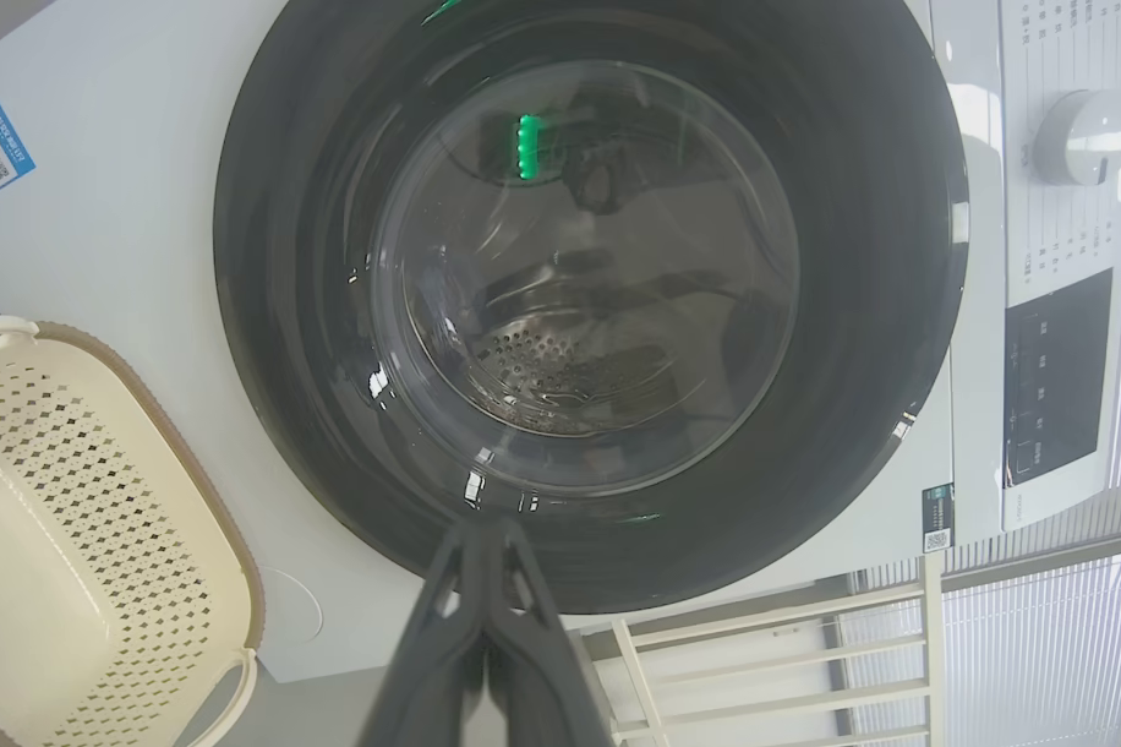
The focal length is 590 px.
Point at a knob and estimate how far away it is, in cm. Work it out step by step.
Pixel: (1084, 136)
Edge pixels: (1082, 184), (1086, 91)
Apparent span = sqrt((1086 - 1082)**2 + (184 - 91)**2) = 93 px
Actual span ~ 5.1 cm
Depth = focal length * actual span / apparent span = 590 * 5.1 / 93 = 32.4 cm
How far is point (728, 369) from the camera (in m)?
0.400
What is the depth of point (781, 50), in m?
0.304
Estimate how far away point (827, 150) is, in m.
0.324
